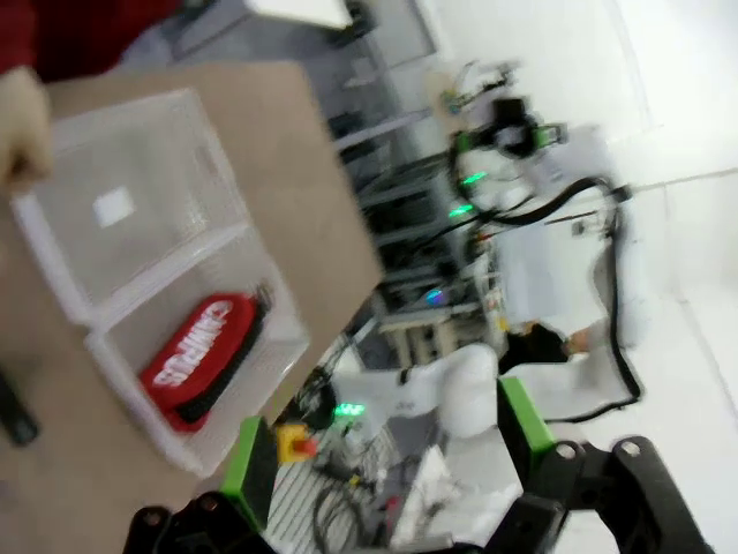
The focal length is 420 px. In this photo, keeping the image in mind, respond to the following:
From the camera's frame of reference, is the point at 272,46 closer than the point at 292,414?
No

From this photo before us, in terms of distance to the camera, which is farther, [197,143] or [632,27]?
[632,27]

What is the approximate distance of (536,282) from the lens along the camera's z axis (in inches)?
110.36

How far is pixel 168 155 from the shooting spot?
0.54 metres

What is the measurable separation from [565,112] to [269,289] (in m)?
3.65

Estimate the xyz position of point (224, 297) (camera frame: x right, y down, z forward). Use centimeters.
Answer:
(-20.2, 1.8, 55.5)

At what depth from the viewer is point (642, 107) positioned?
2.96 metres

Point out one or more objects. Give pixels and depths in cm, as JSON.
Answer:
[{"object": "pouch", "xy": [197, 352], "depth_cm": 48.6}]

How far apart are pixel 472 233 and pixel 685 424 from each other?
2.06m

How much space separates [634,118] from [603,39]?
0.76 metres

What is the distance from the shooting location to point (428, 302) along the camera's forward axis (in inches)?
116.81

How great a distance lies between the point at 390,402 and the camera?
93.8 centimetres

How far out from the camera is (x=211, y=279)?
23.01 inches

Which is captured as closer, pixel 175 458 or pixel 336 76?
pixel 175 458

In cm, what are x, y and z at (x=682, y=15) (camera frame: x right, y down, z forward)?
(273.9, -236.3, 235.5)

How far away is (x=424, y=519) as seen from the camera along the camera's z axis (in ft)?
3.59

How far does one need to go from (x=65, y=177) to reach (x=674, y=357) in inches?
150.84

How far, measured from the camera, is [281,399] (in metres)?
0.68
